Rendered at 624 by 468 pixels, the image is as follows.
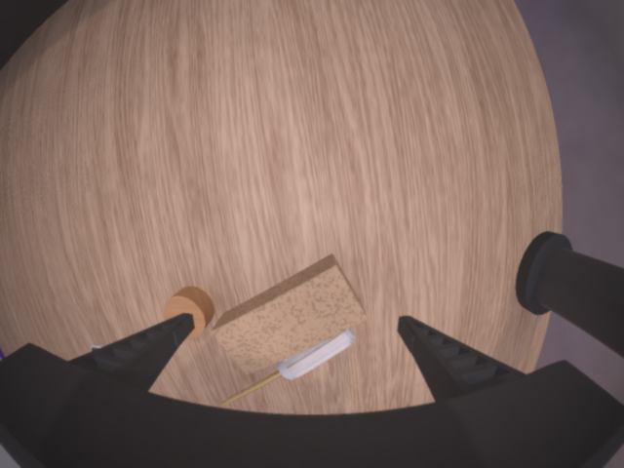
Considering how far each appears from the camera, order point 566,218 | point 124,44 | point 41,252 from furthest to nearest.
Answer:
point 566,218, point 41,252, point 124,44

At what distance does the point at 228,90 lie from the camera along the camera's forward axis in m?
0.172

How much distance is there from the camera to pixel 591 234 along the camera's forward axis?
0.246 metres

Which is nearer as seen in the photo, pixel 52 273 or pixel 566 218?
pixel 52 273

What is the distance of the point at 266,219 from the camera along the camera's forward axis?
0.190 meters

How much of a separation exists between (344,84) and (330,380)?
0.258 meters

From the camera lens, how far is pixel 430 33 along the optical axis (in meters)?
0.161

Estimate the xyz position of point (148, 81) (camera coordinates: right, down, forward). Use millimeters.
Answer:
(-146, -136, 168)

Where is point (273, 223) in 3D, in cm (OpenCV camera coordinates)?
(-2.9, -0.8, 19.1)

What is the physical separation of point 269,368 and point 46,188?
32.8 cm

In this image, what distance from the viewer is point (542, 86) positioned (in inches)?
6.46

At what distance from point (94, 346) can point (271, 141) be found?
0.309m

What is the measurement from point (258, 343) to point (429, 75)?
0.251 meters

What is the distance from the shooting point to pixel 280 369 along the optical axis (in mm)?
193

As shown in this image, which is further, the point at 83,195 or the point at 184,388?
the point at 184,388

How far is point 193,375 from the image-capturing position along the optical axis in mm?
218

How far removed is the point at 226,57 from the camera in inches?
6.57
